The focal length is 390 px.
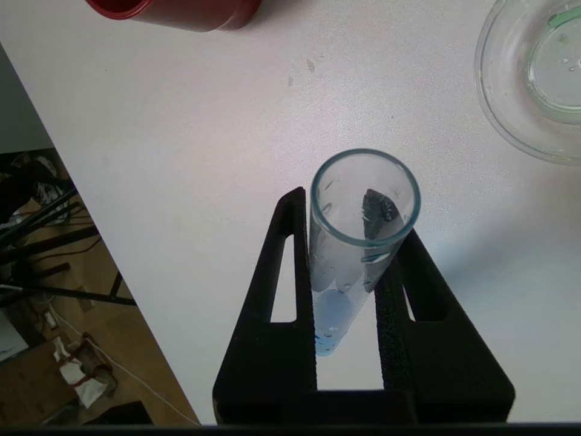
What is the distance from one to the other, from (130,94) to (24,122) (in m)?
0.536

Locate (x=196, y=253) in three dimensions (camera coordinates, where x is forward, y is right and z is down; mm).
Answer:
(357, -85, 32)

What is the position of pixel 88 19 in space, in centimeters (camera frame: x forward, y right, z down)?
(35.5, -18.3, -17.9)

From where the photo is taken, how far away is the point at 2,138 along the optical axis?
2.501 feet

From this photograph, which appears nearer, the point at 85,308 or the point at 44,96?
the point at 44,96

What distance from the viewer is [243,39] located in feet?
0.910

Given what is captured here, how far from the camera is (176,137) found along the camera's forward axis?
0.334 metres

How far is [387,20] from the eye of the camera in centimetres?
22.5

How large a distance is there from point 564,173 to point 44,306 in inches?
105.40

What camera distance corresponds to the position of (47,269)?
2128 mm

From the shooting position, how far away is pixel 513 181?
210 mm

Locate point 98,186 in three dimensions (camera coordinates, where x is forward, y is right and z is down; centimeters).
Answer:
(40.7, -19.7, -3.2)

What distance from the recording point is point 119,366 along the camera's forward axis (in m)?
2.035

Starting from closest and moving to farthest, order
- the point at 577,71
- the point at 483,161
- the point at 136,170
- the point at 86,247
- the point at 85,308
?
the point at 577,71 → the point at 483,161 → the point at 136,170 → the point at 86,247 → the point at 85,308

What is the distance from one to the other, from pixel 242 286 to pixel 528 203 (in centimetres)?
22.4

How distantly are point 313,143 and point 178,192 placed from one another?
0.144 m

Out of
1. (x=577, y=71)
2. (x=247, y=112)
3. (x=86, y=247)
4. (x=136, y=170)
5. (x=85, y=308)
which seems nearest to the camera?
(x=577, y=71)

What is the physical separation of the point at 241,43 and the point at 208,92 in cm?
4.8

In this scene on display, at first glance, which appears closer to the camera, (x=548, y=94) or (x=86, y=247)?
(x=548, y=94)

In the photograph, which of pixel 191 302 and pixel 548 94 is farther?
pixel 191 302

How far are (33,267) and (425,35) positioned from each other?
246.0cm

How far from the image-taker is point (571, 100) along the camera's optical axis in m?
0.188

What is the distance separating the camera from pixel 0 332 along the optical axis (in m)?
2.266
